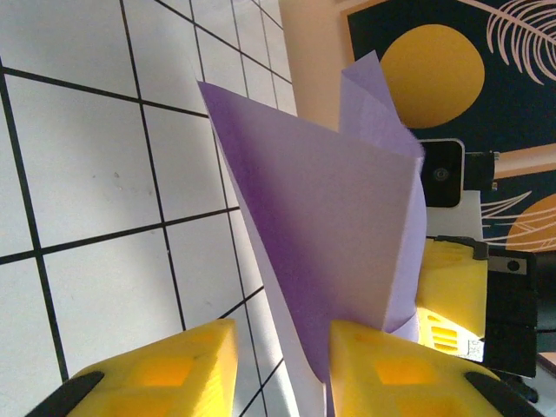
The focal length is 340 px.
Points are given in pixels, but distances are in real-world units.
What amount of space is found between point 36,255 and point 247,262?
0.231 meters

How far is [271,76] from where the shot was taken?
0.544 meters

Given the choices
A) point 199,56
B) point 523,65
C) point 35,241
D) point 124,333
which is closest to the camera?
point 35,241

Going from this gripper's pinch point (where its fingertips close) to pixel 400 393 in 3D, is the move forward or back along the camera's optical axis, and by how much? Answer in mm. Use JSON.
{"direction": "back", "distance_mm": 35}

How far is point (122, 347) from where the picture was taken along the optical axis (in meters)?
0.226

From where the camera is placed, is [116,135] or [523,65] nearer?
[116,135]

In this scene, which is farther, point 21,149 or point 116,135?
point 116,135

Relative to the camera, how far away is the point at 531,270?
0.188 metres

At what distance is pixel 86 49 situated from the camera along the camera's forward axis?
0.233 metres

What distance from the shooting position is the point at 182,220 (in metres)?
0.301

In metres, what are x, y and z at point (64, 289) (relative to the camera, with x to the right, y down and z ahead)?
(-0.122, 0.046, 0.196)

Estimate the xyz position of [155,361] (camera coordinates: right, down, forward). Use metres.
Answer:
(-0.025, 0.031, 0.071)

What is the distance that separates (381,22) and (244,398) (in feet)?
2.134

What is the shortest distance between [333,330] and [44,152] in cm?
19.6

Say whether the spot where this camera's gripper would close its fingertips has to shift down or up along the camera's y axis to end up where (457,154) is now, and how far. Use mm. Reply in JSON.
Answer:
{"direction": "up", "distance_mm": 68}

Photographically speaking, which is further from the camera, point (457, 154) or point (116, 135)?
point (116, 135)

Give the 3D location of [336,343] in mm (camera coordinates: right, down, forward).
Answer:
(14, 32, 82)

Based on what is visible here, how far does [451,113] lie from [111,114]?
56.8 cm

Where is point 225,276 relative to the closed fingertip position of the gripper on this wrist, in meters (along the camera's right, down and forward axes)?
(-0.053, 0.033, 0.254)

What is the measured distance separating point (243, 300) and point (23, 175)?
0.245m

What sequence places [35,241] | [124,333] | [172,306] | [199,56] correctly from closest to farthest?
[35,241] → [124,333] → [172,306] → [199,56]

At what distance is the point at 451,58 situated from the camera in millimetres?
597

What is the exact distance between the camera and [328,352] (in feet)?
0.301

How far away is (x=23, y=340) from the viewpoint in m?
0.174

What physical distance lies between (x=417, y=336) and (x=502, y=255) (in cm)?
8.8

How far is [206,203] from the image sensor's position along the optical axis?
335 millimetres

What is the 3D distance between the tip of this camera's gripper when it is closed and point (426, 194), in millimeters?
154
